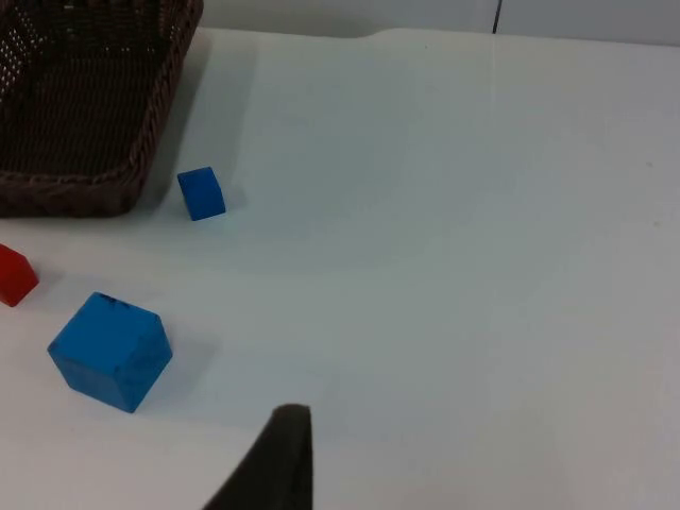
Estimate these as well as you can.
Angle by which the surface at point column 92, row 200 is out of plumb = 19°
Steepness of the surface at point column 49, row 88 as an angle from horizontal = 0°
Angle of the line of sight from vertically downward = 41°
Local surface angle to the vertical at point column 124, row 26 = 6°
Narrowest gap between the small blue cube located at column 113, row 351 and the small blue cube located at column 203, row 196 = 12.1 centimeters
